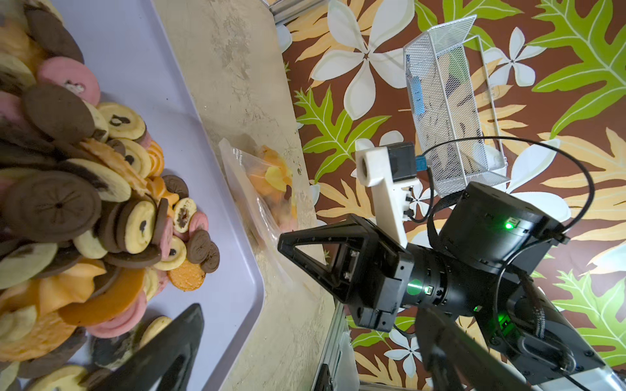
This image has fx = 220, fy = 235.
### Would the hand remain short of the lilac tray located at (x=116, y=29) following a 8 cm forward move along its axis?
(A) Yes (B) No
(A) Yes

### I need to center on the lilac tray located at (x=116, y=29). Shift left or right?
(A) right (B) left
(B) left

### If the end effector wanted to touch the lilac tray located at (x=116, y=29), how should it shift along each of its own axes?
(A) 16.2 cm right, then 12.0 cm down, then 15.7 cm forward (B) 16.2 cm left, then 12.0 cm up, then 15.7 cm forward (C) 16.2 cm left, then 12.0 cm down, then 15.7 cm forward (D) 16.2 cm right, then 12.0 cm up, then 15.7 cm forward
(B) 16.2 cm left, then 12.0 cm up, then 15.7 cm forward

